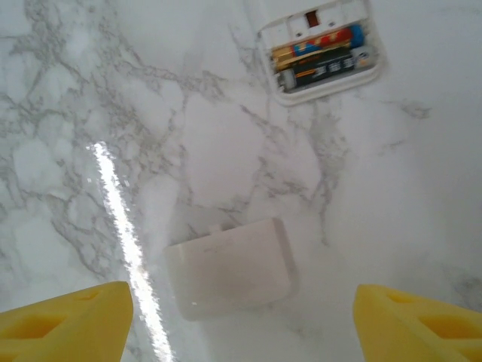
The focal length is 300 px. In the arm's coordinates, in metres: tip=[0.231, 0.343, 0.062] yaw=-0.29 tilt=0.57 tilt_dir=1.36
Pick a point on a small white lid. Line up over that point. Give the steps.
Small white lid: at (230, 264)
Where the gripper would land: (248, 273)
Error right in the picture ~ -0.008 m
Error up in the picture ~ 0.004 m
Picture right, in the arm's axes = (cos(yaw), sin(yaw)) = (cos(-0.29), sin(-0.29)) = (0.958, -0.286)
Picture up, in the arm's axes = (-sin(yaw), cos(yaw)) = (0.286, 0.958)
Move = error right * picture right + error up * picture up = -0.008 * (0.958, -0.286) + 0.004 * (0.286, 0.958) = (-0.007, 0.006) m
Target = tip + move = (0.231, 0.343) + (-0.007, 0.006) = (0.224, 0.349) m
Distance to move = sqrt((-0.007)**2 + 0.006**2) = 0.009 m
Lined up before moving (within 0.02 m)? 0.009 < 0.02, so yes
